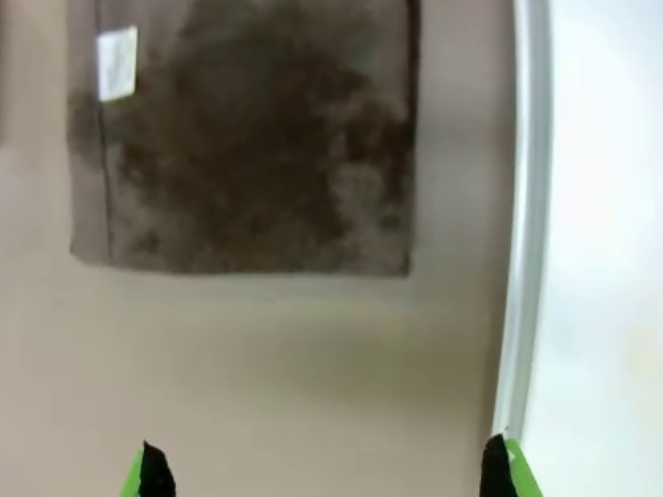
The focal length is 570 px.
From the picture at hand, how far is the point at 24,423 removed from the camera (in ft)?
1.036

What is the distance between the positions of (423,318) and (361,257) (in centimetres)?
4.1

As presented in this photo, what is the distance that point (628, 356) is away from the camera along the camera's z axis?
0.232 meters

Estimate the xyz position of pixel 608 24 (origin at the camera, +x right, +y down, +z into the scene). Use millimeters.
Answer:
(117, -96, 214)

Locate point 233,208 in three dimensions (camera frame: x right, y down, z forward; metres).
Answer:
(-0.043, -0.018, 0.251)

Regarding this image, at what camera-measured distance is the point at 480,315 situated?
248mm

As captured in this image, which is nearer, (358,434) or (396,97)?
(396,97)

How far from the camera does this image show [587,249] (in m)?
0.230

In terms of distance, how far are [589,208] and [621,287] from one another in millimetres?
37

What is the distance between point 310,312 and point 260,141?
0.080m

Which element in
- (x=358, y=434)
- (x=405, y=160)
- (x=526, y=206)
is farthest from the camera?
(x=358, y=434)

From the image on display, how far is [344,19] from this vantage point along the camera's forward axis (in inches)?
9.02

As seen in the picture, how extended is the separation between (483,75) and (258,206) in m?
0.111

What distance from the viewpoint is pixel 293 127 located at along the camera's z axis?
24.1cm

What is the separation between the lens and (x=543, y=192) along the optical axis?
0.734ft

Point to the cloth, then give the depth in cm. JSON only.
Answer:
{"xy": [250, 100], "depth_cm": 24.3}

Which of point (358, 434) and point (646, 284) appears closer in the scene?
point (646, 284)

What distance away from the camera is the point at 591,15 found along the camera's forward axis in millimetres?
215
